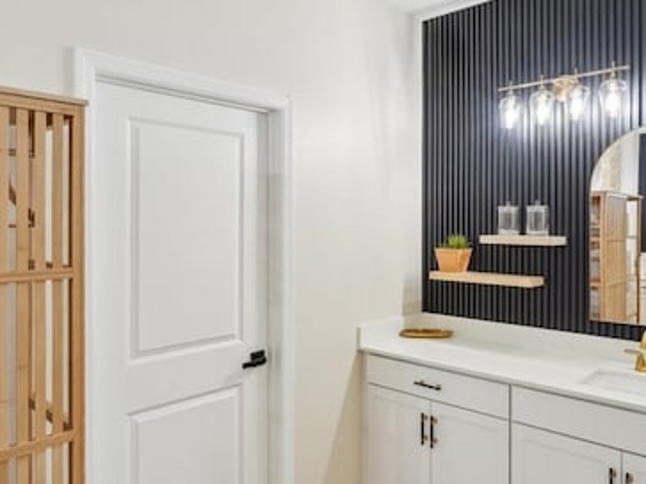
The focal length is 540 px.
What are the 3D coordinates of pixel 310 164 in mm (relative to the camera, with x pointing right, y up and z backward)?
(-45, 367, -2579)

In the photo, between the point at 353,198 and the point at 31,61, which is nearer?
the point at 31,61

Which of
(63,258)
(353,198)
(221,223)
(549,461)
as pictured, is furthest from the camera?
(353,198)

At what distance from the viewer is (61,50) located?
1.87 m

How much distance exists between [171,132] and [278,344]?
1.01 meters

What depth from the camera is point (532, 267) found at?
2.64 m

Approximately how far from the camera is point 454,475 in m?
2.34

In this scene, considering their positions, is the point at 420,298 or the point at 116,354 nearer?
the point at 116,354

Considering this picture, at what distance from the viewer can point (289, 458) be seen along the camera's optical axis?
250 cm

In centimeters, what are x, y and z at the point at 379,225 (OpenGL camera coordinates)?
(32, 9, -293)

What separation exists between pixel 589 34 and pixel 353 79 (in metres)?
1.18

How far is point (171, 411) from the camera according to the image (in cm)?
224

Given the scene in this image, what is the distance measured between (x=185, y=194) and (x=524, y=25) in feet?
6.11

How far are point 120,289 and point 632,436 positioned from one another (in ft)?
6.25

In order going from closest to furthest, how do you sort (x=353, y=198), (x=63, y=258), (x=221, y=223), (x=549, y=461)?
(x=63, y=258) < (x=549, y=461) < (x=221, y=223) < (x=353, y=198)

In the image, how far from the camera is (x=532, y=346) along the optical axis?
262 cm

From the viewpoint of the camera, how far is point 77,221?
158cm

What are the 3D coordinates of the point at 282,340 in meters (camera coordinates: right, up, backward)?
(-0.17, -0.44, -2.49)

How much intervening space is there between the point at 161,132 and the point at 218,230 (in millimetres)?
446

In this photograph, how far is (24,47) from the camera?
5.93ft

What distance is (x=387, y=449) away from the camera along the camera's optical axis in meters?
2.68

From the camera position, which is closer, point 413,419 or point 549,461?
point 549,461

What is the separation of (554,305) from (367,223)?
41.4 inches
